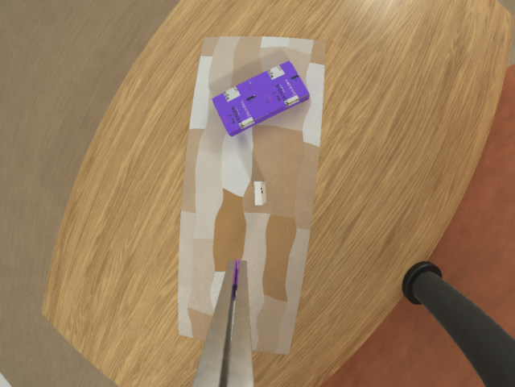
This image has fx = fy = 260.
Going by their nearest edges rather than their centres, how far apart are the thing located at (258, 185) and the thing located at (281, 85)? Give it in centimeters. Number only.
9.6
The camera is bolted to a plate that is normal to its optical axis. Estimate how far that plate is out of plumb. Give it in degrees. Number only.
82
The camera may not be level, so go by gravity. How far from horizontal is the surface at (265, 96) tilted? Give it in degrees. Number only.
0
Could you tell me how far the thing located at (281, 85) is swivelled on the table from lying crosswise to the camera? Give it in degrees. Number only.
26
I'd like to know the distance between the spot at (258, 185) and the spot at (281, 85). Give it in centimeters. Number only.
18.4
